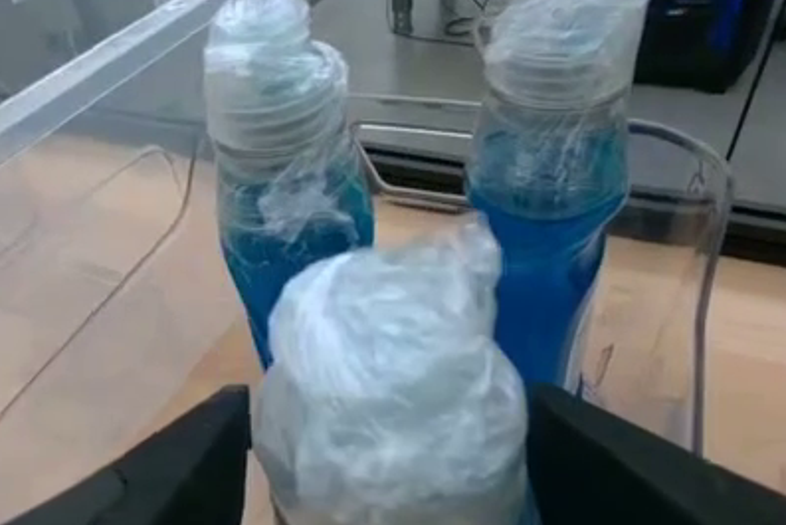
### whats the distance to the blue bottle from the gripper fingers
Round it.
0.02 metres.

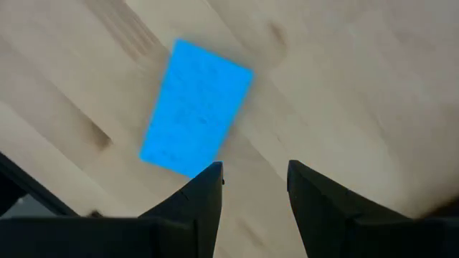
### whats the distance to the flat light-blue rectangular sponge from the gripper fingers
Round it.
0.08 metres.

